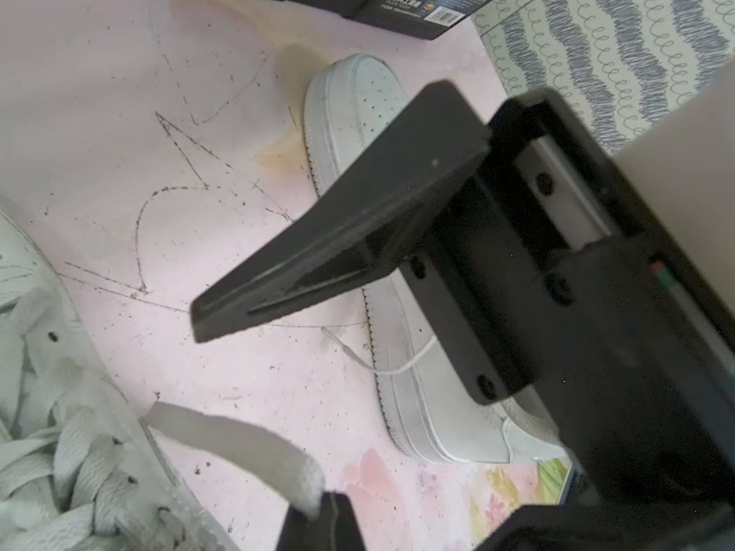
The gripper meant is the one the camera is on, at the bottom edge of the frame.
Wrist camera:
Input: Estimate the straight-line distance from the gripper tips to the shoe at (441,428). In m, please.
Output: 0.228
